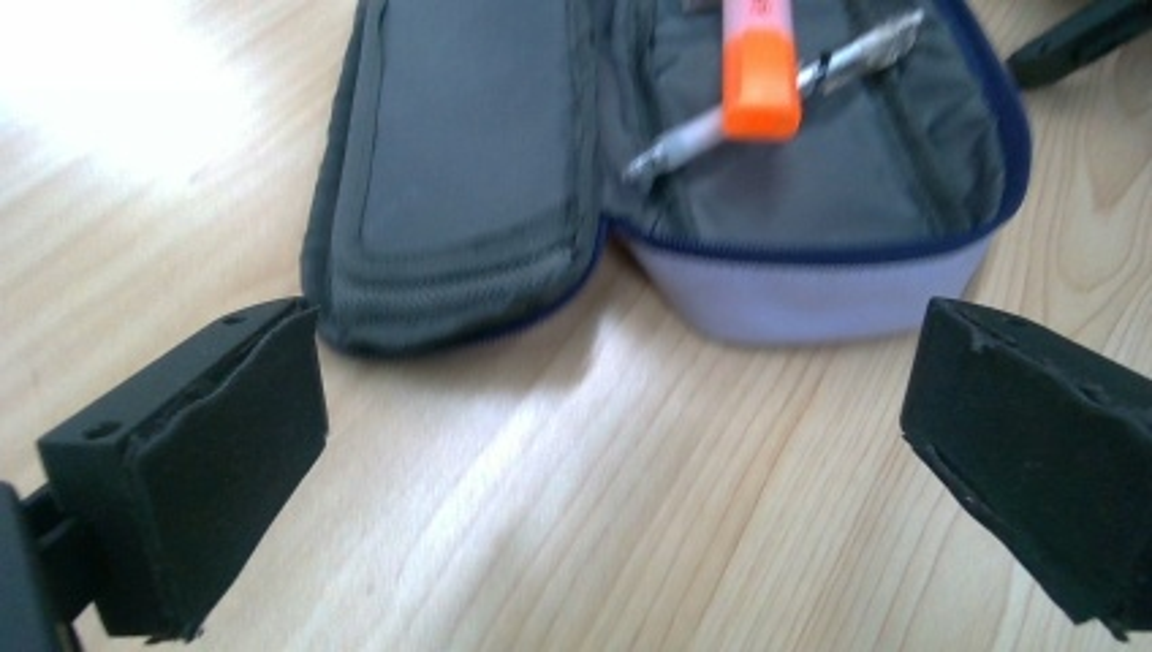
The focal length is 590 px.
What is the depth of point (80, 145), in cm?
23.4
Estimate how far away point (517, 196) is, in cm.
18.4
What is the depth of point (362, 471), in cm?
17.4
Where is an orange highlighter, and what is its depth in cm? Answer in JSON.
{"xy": [762, 93], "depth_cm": 18.9}
